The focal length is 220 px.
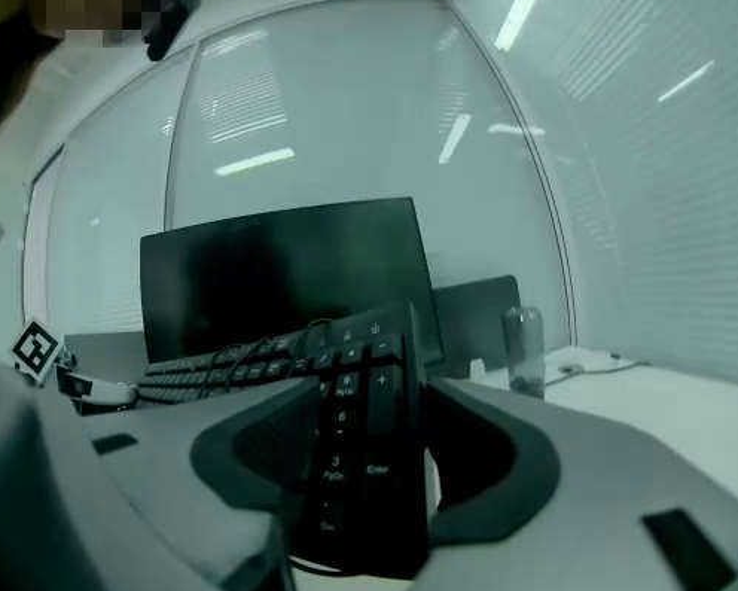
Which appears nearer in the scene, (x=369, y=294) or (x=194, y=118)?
(x=369, y=294)

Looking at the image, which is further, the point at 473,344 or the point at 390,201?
the point at 473,344

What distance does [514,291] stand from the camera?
0.534 meters

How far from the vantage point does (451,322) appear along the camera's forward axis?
1.747 ft

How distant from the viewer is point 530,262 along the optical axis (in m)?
0.576

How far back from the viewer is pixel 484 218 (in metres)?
0.572

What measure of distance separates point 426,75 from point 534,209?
591 mm

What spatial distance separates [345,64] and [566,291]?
3.518 ft

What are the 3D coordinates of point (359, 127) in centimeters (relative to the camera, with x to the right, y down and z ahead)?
(-3.0, -50.3, 56.4)

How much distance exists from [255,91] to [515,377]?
1128 millimetres

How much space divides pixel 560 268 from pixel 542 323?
40.2cm

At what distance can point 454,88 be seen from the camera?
0.549 metres

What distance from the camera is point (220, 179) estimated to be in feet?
1.897

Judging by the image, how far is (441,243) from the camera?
57.8cm

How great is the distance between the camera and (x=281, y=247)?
411 mm

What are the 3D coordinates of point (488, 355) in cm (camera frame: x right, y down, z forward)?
(30.7, 16.0, 54.2)

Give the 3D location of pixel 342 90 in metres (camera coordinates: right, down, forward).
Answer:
(-0.088, -0.668, 0.556)

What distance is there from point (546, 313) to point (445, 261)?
36.4 cm

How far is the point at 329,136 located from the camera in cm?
56.7

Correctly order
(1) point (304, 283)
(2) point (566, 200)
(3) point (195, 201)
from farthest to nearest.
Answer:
(3) point (195, 201), (2) point (566, 200), (1) point (304, 283)

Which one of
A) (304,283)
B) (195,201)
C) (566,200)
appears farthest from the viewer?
(195,201)

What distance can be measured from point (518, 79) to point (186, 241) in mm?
1102
